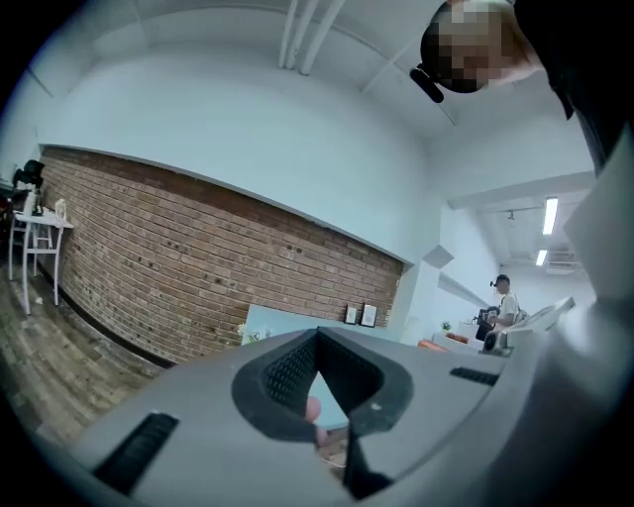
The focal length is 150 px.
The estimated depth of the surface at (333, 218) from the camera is 99.1cm.
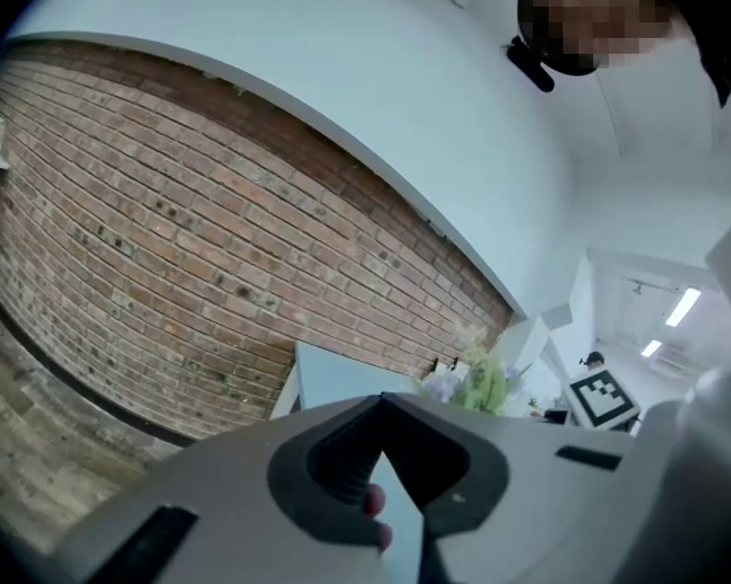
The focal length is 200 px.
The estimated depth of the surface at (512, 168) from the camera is 76.8cm.
